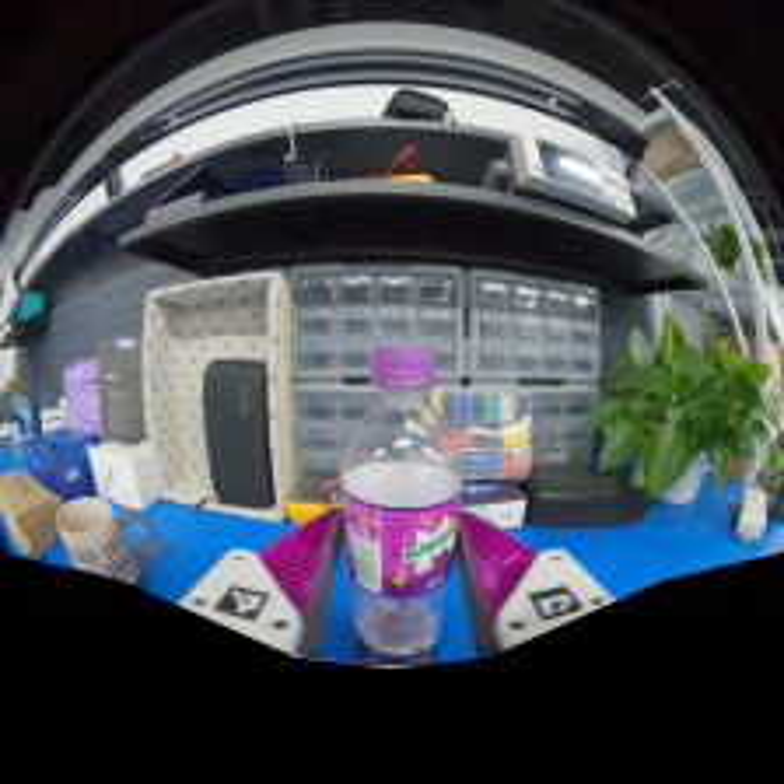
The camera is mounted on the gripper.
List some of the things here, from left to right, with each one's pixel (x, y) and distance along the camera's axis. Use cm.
1. beige fabric storage box: [187, 327]; 43.1 cm
2. black speaker: [236, 418]; 37.6 cm
3. white box: [495, 502]; 36.7 cm
4. black case: [558, 495]; 34.5 cm

